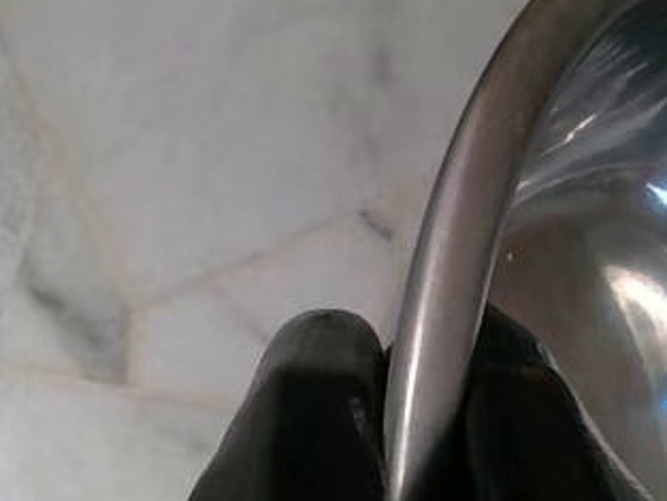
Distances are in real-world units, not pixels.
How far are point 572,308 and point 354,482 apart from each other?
9.8 centimetres

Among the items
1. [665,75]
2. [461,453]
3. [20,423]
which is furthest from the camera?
[20,423]

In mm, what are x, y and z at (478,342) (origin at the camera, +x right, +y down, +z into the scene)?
(13, 8, 76)

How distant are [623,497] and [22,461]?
66.9cm

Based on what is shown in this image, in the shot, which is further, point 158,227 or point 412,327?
point 158,227

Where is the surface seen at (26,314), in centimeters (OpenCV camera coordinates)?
(-24.3, 5.2, 67.8)

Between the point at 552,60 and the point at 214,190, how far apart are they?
2.069 ft

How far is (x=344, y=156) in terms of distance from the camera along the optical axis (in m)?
0.72

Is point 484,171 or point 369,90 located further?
point 369,90

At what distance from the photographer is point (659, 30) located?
12.1 cm

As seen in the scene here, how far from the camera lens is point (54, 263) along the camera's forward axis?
685 mm

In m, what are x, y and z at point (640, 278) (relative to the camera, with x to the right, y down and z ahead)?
(0.057, 0.005, 0.162)

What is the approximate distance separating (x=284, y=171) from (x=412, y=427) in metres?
0.65

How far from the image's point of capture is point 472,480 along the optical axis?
0.214 ft

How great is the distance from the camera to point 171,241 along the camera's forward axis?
0.69 metres

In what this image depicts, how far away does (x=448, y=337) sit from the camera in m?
0.07

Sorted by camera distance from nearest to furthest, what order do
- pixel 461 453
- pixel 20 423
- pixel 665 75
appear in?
pixel 461 453
pixel 665 75
pixel 20 423

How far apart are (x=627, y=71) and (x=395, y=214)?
58.6 centimetres

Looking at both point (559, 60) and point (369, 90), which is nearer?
point (559, 60)

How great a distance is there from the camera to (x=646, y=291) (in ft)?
0.53

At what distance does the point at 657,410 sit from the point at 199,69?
61.1 centimetres

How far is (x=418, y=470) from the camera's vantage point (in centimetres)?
6.8

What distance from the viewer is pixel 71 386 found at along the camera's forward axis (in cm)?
67.2
